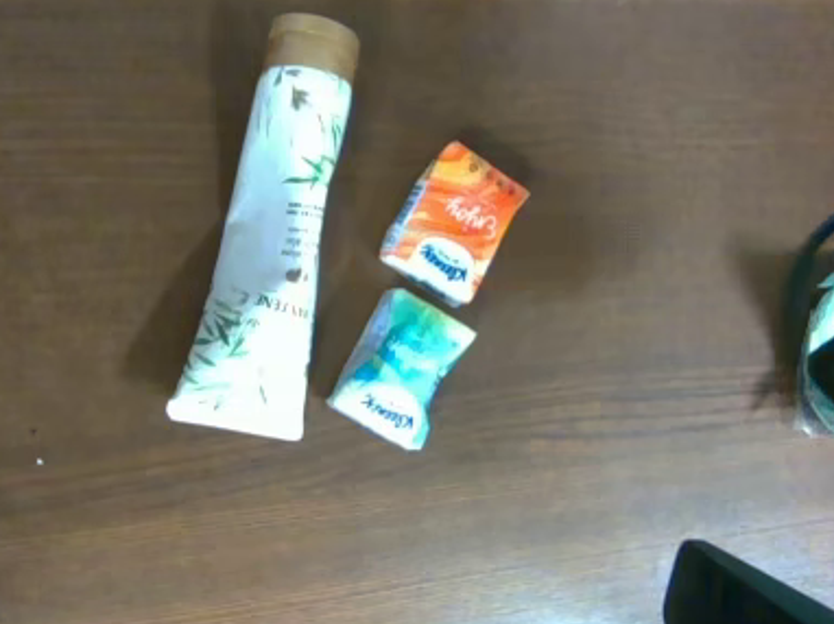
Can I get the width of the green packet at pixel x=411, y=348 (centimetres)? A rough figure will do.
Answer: 5 cm
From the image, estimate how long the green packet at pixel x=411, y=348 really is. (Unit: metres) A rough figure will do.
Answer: 0.07 m
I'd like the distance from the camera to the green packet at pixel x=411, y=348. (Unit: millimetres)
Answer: 365 mm
